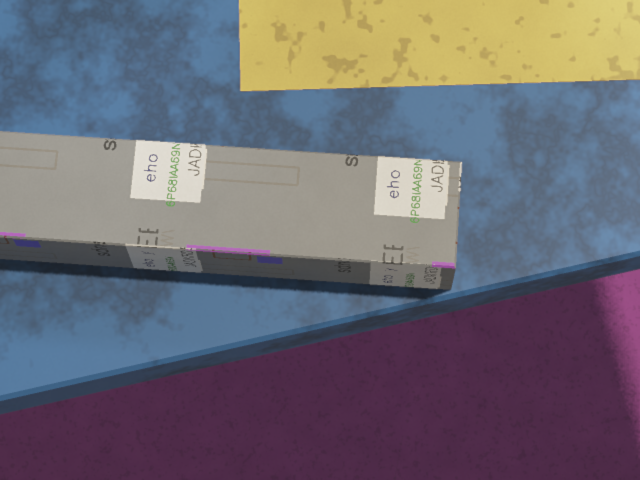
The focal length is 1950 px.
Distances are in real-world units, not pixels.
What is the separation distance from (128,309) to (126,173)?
63 millimetres

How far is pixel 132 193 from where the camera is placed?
0.83 meters

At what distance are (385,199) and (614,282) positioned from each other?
78.8cm

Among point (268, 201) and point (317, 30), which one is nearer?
point (268, 201)

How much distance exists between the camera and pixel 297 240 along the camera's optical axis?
826 mm

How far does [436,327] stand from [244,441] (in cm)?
18.0

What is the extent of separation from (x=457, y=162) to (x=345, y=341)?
2.464 ft

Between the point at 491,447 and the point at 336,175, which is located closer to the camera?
the point at 336,175

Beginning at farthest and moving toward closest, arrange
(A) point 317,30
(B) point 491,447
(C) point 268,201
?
1. (B) point 491,447
2. (A) point 317,30
3. (C) point 268,201

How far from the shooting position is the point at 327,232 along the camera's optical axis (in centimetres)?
82.7

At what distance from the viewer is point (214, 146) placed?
2.749ft

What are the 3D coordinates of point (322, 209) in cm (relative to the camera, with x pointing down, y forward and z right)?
(-1.3, 83.0, 0.1)

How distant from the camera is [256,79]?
88.5cm

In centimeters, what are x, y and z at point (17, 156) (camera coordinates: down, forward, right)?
(-3.6, 83.7, -13.0)

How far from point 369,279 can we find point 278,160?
66 millimetres

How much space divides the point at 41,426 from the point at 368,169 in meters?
0.79

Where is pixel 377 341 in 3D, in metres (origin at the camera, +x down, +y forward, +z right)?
(0.082, 1.576, 0.046)

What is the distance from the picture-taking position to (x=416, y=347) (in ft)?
5.17

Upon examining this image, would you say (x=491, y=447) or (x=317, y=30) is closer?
(x=317, y=30)

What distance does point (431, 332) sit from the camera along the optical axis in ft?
5.18

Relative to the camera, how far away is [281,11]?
0.89 m

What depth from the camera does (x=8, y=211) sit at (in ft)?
2.73

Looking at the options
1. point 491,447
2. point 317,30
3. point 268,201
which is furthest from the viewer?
point 491,447
